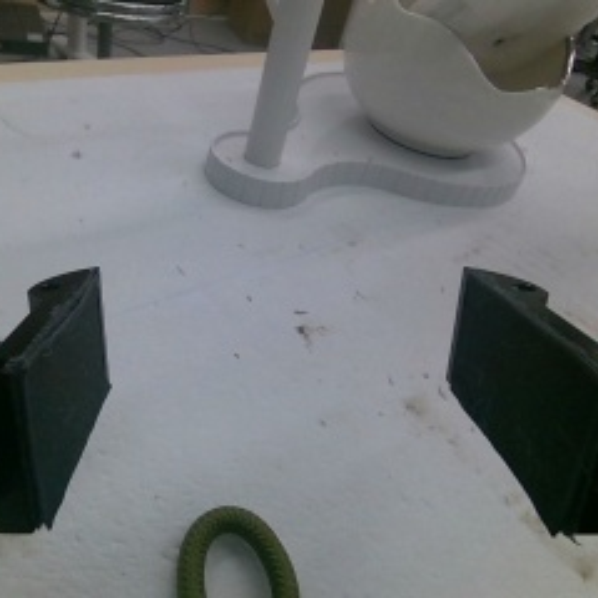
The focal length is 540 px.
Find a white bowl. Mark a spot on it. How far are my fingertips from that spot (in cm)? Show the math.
Where the fingertips would meet: at (278, 334), depth ≈ 11.4 cm
White bowl: at (454, 110), depth ≈ 30.3 cm
Forward = object depth − fingertip depth = 30.3 − 11.4 = 18.9 cm
Right of the fingertips ≈ 11.6 cm
Down from the fingertips ≈ -11.4 cm
Distance = √(forward² + right² + down²) = √(18.9² + 11.6² + (-11.4)²) = 24.9 cm
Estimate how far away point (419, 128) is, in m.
0.321
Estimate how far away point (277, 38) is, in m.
0.253
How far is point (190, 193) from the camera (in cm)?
28.2
